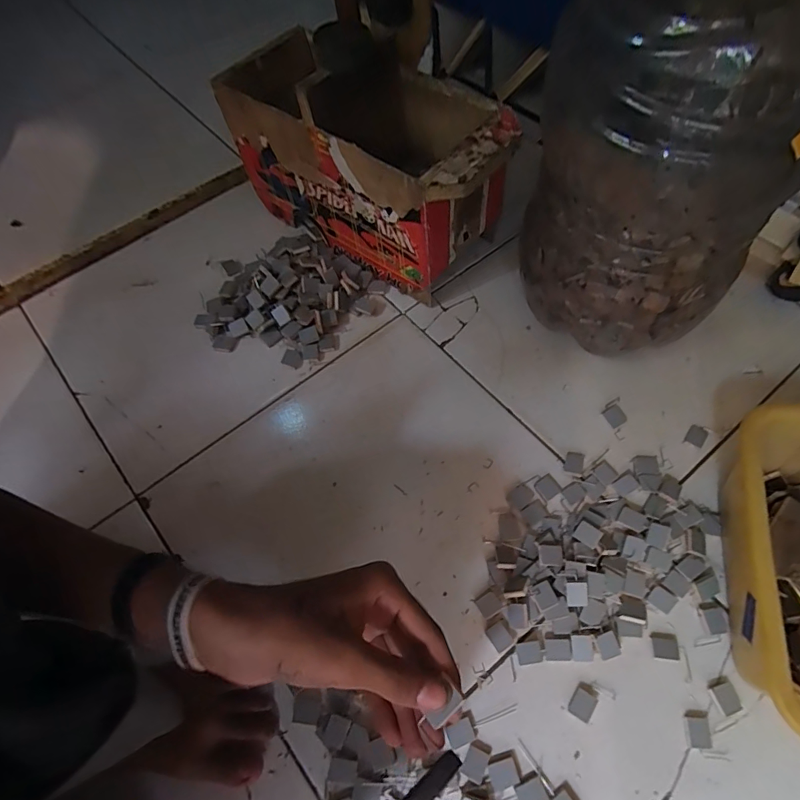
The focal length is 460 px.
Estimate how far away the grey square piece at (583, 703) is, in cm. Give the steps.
Endpoints: (591, 684), (576, 718)
True size ≈ 3.4 cm
Apparent size = √((591 - 576)² + (718 - 684)²) = 37 px
Distance from the camera = focal length · true size / apparent size = 460 · 3.4 / 37 = 42.3 cm
